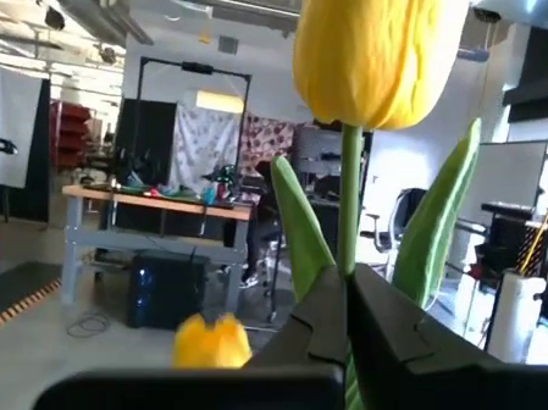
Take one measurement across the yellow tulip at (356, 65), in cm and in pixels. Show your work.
True size ≈ 4.0 cm
Endpoints: (293, 65), (452, 65)
Size in pixels = 452 - 293 = 159 px
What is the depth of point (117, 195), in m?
2.60
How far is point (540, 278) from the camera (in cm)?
157.1
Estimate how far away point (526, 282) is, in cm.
155.7
